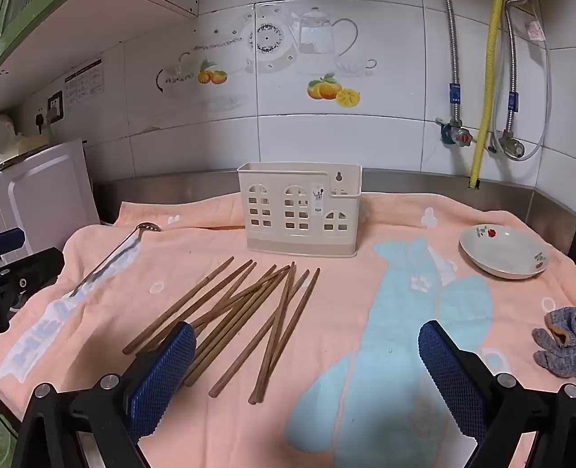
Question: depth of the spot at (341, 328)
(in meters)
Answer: 0.307

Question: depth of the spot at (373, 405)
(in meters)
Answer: 0.210

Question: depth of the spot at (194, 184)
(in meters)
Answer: 0.569

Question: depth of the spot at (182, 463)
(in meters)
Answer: 0.160

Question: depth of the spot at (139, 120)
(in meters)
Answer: 0.544

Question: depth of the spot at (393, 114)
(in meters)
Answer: 0.471

